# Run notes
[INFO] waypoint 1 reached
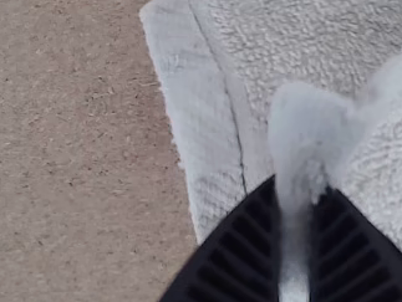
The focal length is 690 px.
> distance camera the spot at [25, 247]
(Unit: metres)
0.200
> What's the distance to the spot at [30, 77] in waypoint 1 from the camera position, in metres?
0.199
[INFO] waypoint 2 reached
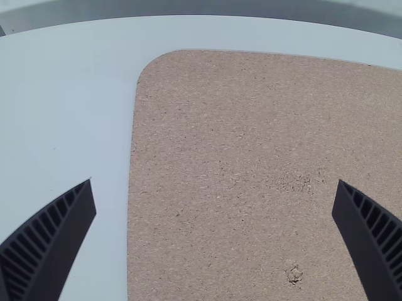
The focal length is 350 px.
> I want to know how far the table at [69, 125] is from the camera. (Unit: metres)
0.260
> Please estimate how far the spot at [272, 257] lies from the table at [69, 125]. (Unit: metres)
0.190
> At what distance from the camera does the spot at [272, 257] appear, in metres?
0.237
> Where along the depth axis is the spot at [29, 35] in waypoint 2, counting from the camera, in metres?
0.287
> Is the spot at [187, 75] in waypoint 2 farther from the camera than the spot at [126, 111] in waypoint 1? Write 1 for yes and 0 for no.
1
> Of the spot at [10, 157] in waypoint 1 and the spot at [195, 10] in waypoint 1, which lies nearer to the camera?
spot at [195, 10] in waypoint 1
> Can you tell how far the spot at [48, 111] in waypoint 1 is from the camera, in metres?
0.199
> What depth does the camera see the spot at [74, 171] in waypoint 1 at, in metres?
0.198
